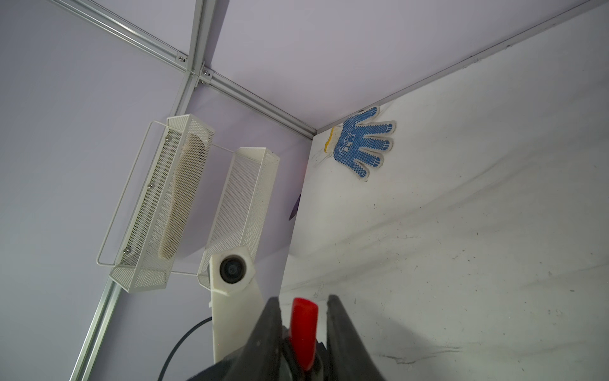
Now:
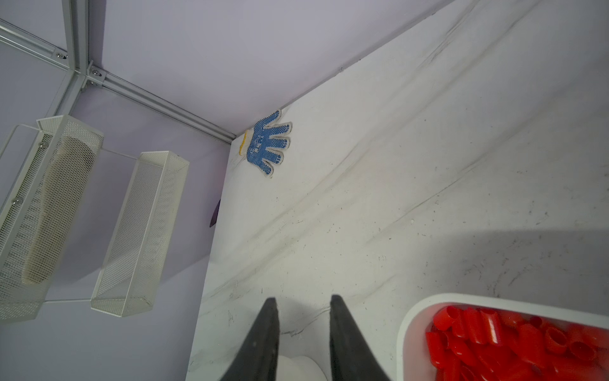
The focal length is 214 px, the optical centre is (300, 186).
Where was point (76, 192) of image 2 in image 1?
[193, 183]
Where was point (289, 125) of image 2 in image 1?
[392, 124]
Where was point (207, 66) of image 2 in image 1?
[307, 62]
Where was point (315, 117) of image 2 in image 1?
[431, 117]
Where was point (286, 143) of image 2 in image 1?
[388, 145]
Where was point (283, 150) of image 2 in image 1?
[383, 153]
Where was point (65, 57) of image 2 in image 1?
[184, 60]
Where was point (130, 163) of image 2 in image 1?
[227, 155]
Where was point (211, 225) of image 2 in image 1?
[290, 218]
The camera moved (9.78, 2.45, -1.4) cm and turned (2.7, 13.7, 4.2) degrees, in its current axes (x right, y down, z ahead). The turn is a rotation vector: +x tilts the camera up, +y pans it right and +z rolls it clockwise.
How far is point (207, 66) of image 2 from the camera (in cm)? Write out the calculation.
Same point in image 1: (307, 62)
Lens distortion: small, but non-square pixels can throw off triangulation
Depth ≈ 49.0 cm
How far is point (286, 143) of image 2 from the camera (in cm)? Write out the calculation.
Same point in image 1: (388, 145)
Lens distortion: small
With the camera's turn undone = (388, 145) rotated by (-2.7, -13.7, -4.2) degrees = (330, 154)
Disparity in x = 330 - 286 = 44 px
Pixels from centre = 330 - 300 = 30 px
Depth = (focal length · move right - pixels from centre · move ahead) / disparity = (214 · 9.78 - 30 · (-1.4)) / 44 = (2092.92 - (-42)) / 44 = 2134.92 / 44 = 48.5 cm
